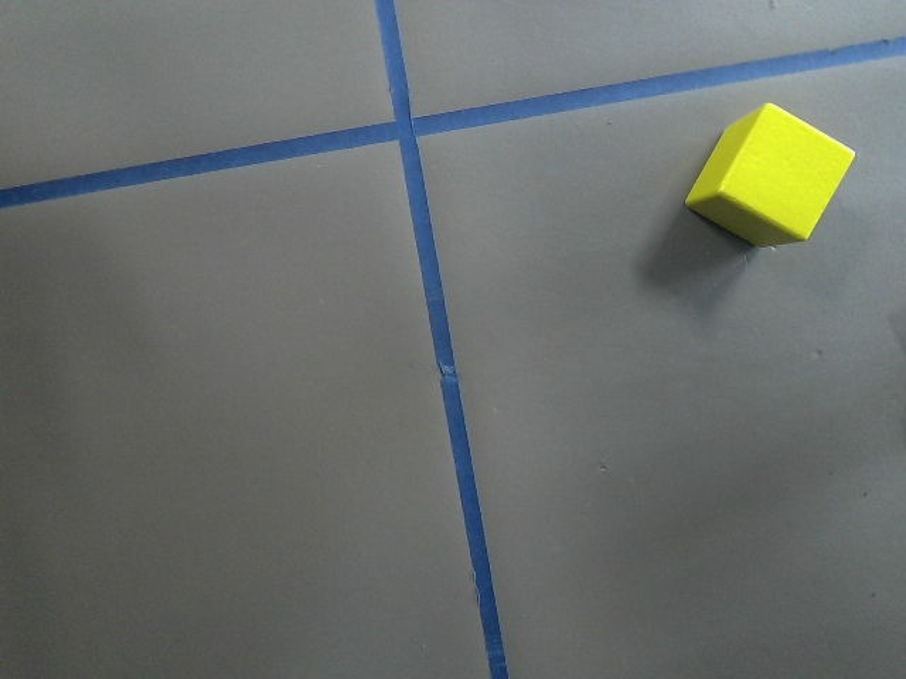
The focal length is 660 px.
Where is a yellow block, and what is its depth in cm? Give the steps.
Position in the image: (769, 174)
Endpoints: (736, 236), (803, 120)
Apparent span = √((803 − 736)² + (236 − 120)²) = 134 px
Real span ≈ 6.4 cm
Distance from the camera = focal length × real span / apparent span = 660 × 6.4 / 134 = 31.5 cm
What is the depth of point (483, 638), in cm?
37.6
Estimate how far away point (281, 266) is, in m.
0.36
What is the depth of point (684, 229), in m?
0.36
